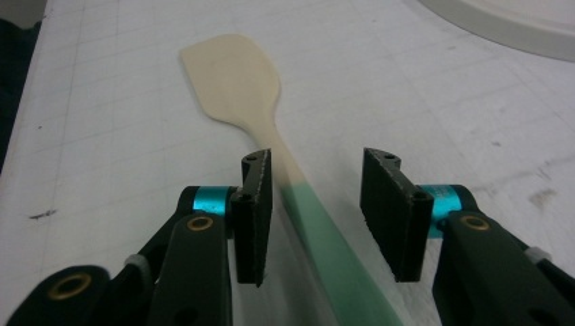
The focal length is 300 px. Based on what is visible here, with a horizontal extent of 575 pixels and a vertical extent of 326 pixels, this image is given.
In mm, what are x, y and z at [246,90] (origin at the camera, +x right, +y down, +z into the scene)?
(-20, -36, 146)

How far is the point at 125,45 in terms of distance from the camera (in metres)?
0.174

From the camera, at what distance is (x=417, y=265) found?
0.221 ft

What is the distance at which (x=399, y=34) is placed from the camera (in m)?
0.158

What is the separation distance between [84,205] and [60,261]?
2.2 cm

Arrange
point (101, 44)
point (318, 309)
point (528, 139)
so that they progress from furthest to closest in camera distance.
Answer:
point (101, 44)
point (528, 139)
point (318, 309)

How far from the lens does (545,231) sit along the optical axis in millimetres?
100

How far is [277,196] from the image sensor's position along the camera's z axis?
0.112 metres

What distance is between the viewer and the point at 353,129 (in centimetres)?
12.8

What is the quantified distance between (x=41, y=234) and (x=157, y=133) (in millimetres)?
60

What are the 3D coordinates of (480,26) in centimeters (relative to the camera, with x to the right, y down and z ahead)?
(9.9, -7.0, 15.0)

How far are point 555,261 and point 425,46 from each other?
0.109 m

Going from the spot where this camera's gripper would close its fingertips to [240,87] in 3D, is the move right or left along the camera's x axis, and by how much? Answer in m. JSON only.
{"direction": "left", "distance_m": 0.032}

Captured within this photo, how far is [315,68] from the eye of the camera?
0.150 m

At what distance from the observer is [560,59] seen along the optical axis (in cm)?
13.8

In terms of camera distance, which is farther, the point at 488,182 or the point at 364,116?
the point at 364,116

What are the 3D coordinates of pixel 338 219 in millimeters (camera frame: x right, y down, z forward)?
(19, 21, 108)

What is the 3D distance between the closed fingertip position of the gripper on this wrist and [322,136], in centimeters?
2.5

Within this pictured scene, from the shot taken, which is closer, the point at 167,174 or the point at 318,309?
the point at 318,309

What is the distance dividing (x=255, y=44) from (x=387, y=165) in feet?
0.386

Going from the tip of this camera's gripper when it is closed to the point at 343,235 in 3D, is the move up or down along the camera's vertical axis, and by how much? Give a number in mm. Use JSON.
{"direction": "down", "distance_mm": 19}

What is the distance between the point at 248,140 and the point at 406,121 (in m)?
0.069

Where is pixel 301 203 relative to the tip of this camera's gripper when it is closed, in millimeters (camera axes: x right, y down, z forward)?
(-3, 9, 0)

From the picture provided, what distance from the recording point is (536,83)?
0.133m

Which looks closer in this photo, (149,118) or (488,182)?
(488,182)

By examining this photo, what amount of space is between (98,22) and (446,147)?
21.7 cm

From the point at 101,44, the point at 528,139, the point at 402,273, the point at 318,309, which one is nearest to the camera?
the point at 402,273
